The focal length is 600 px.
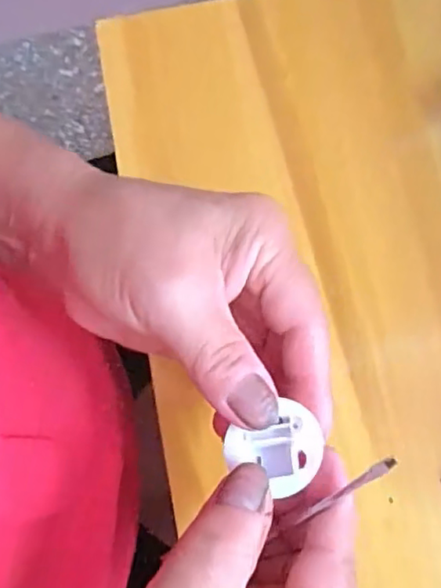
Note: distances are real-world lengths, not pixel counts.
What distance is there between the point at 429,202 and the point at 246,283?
0.171m

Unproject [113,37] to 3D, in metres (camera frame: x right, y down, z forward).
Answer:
(-0.061, -0.149, 0.371)

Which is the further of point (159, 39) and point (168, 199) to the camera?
point (159, 39)

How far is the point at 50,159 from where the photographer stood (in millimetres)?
234

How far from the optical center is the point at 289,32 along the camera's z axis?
369mm

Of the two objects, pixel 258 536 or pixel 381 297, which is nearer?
pixel 258 536

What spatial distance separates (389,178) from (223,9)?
5.62 inches

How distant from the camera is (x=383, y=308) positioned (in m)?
0.315

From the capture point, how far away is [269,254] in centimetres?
20.7

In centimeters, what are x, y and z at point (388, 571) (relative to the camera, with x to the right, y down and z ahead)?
(8.2, 13.5, 27.7)

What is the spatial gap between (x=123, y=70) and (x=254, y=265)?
21.2 cm

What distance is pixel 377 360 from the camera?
0.996 feet

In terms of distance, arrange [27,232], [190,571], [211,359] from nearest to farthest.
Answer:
1. [190,571]
2. [211,359]
3. [27,232]

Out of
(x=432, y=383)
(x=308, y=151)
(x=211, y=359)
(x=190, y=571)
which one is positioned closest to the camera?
(x=190, y=571)

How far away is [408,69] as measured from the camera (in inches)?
13.90

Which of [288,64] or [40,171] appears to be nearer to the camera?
[40,171]

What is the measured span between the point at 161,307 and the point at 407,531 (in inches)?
7.12

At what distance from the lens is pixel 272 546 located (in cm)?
20.9

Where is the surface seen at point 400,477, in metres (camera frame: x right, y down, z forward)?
(0.090, 0.092, 0.286)

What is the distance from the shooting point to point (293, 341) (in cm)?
20.6

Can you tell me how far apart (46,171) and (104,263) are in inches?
2.07

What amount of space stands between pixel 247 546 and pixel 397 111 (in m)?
0.269

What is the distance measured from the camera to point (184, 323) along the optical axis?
0.629ft
